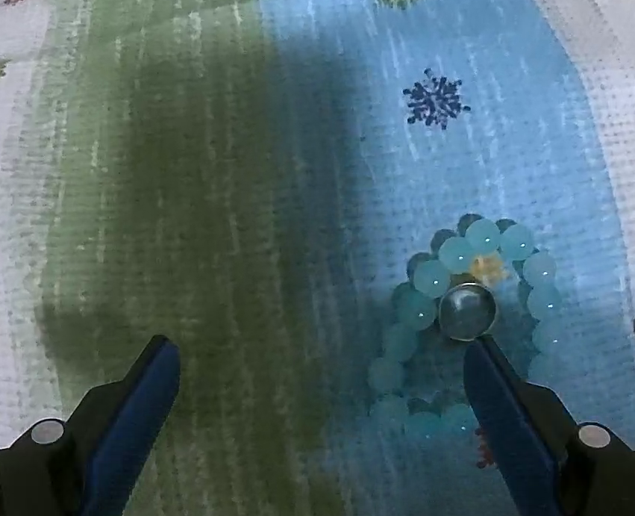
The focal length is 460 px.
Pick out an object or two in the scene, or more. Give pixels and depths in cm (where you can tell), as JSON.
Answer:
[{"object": "pale aqua bead bracelet", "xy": [462, 322]}, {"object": "striped bedspread", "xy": [193, 122], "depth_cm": 15.6}]

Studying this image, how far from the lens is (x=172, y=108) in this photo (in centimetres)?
15.8

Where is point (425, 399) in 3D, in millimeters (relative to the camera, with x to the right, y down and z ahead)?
(33, 43, 132)

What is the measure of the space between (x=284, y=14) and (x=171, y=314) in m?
0.122

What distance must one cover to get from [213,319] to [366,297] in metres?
0.048

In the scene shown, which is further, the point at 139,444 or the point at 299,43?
the point at 299,43

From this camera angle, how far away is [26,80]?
0.537 feet

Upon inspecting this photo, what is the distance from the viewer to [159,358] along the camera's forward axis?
0.107 metres

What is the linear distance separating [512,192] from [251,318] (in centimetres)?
9.5

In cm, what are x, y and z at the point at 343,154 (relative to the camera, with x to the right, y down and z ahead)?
(0.9, -3.4, 15.1)

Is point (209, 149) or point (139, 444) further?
point (209, 149)

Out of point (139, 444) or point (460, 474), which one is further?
point (460, 474)

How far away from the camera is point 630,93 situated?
14.5 cm

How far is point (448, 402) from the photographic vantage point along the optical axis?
0.132 meters

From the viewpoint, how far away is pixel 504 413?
0.293ft

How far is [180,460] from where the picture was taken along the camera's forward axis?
128 millimetres

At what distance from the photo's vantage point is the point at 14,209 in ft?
0.490

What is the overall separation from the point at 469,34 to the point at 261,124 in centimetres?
8.8
